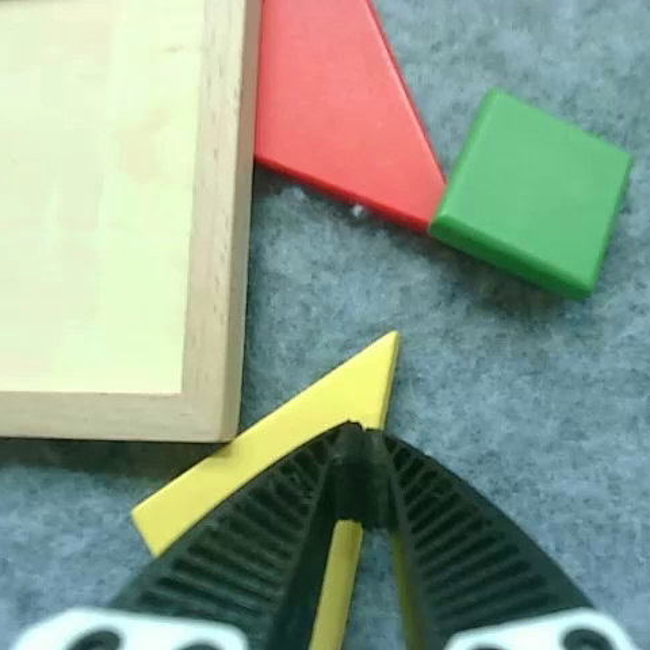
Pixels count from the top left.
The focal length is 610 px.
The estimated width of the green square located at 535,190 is 3.4 cm.
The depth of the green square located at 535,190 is 12.5 cm.
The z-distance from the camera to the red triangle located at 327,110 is 14.1 cm.
